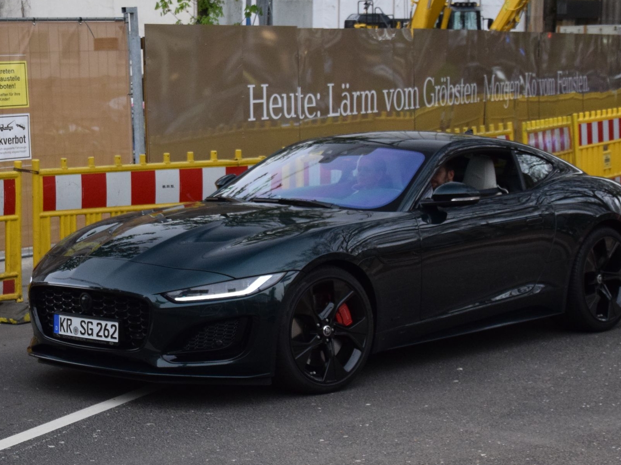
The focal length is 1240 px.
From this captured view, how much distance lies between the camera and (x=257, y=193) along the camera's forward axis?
7965mm

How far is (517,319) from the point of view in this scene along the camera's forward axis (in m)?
8.17

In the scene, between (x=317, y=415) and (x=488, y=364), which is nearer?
(x=317, y=415)

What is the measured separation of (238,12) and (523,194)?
1084cm

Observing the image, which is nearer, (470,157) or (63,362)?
(63,362)

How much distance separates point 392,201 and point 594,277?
79.1 inches

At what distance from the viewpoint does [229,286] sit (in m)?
6.52

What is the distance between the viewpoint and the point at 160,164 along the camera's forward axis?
10.4 metres

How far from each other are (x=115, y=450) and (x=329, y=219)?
203 cm

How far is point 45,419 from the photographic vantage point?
6406mm

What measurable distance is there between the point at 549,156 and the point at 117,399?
377cm

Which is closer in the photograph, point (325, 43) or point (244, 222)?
point (244, 222)

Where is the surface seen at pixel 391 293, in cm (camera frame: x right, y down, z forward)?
(47, 35, 723)

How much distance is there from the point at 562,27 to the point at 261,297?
48394 mm

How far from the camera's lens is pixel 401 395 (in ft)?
22.8

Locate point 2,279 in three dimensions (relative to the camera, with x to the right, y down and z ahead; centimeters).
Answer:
(-243, 37, 967)

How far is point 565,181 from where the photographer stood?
8720 mm

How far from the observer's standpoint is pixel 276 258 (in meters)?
6.67

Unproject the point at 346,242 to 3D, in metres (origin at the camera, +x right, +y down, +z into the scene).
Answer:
(0.20, 0.06, 6.98)

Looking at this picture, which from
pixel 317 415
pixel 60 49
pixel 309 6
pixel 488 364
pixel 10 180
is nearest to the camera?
pixel 317 415

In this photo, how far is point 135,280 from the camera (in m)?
6.56

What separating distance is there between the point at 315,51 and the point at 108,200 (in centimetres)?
568

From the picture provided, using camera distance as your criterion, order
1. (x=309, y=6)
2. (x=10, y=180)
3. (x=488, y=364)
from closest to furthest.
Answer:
(x=488, y=364) < (x=10, y=180) < (x=309, y=6)
